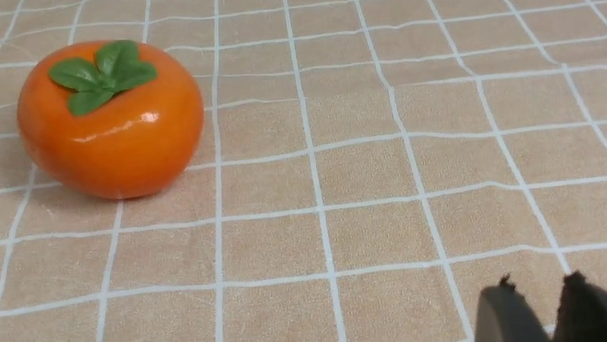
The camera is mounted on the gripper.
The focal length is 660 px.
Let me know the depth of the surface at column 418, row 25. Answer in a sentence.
It's about 423 mm away.
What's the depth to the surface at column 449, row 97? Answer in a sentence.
The depth is 365 mm.
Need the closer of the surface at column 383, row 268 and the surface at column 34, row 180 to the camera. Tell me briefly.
Going with the surface at column 383, row 268.
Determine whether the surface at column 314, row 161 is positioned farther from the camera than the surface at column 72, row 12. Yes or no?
No.
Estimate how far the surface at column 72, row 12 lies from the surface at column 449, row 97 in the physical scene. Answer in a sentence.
It comes to 271 mm.
